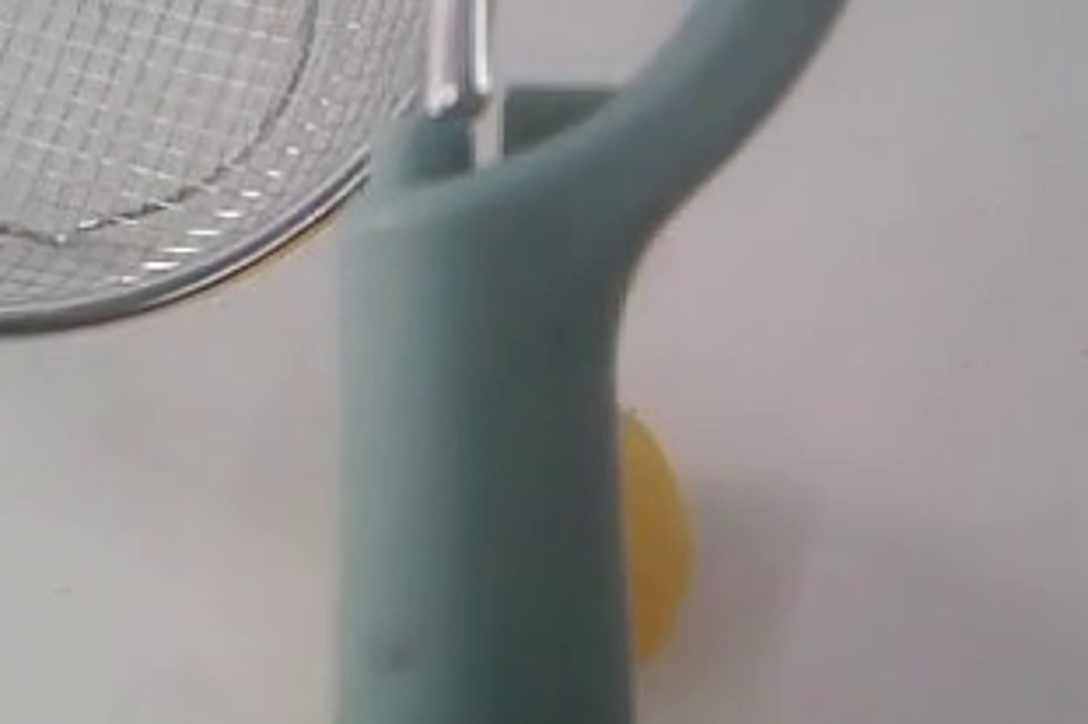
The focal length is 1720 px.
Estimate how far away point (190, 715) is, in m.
0.36
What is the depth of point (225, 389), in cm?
37.8
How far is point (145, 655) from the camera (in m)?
0.37
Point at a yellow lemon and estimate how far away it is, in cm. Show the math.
Position in the image: (655, 515)
Edges: (653, 437), (666, 643)
Size in pixels = sqrt((666 - 653)**2 + (643 - 437)**2) = 206 px
Actual size ~ 4.0 cm
Depth = focal length * actual size / size in pixels = 1720 * 4.0 / 206 = 33.4 cm
